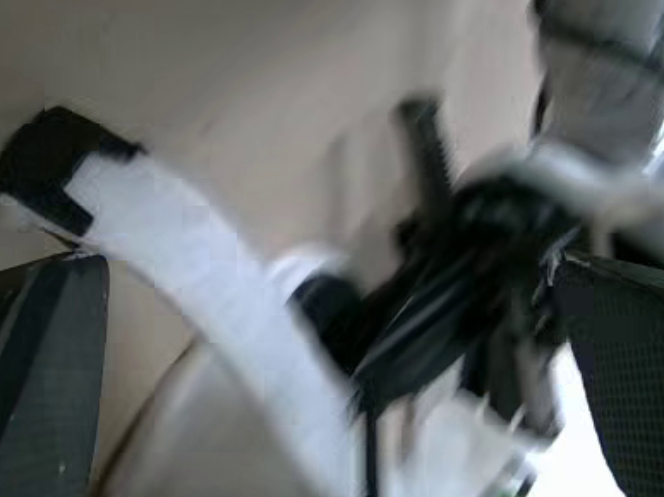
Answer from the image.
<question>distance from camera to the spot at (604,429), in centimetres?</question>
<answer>9.6 cm</answer>
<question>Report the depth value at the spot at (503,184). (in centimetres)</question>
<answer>21.9 cm</answer>
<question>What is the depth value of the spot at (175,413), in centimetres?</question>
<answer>17.4 cm</answer>
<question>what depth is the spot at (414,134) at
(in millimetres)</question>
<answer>227 mm</answer>
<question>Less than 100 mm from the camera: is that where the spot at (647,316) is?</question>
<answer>yes</answer>
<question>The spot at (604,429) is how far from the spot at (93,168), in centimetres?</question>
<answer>8.8 cm</answer>
